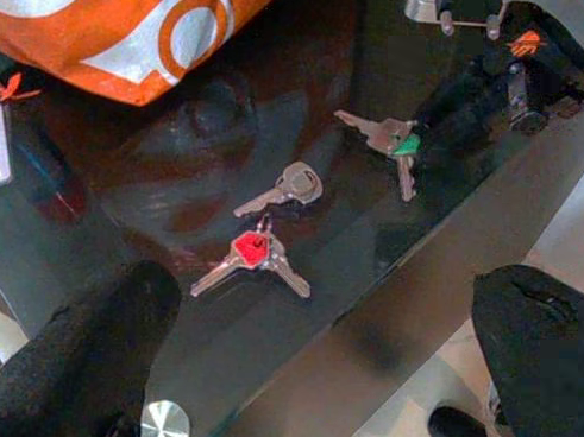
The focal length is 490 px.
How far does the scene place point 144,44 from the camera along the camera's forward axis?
312mm

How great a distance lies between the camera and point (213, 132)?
0.328m

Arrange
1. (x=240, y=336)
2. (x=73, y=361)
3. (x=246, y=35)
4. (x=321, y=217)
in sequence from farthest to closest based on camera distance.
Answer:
(x=246, y=35) → (x=321, y=217) → (x=240, y=336) → (x=73, y=361)

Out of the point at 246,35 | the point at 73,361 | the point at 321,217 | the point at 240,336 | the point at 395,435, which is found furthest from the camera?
the point at 395,435

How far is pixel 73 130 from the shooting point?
34.3 cm

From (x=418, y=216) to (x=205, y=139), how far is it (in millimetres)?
148

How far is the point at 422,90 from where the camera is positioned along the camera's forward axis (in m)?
0.324

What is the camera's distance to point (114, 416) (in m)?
0.072

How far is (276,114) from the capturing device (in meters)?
0.329

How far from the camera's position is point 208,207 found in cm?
29.4

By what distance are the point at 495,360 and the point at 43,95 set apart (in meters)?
0.374

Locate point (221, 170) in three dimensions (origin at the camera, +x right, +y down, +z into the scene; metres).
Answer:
(-0.045, -0.030, 0.309)

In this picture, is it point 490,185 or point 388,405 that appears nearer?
point 490,185

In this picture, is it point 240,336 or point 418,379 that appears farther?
point 418,379

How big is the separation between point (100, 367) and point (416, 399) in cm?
76.7

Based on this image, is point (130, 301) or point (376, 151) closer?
point (130, 301)

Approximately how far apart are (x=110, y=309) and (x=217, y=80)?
0.304 m

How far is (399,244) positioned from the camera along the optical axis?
0.888 ft

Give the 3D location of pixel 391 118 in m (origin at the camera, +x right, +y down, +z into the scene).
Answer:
(0.064, -0.064, 0.315)

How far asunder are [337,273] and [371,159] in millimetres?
79

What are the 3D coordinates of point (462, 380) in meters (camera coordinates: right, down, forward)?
(0.270, 0.259, 0.759)

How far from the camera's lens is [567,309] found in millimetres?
79

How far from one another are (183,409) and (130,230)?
0.114 metres
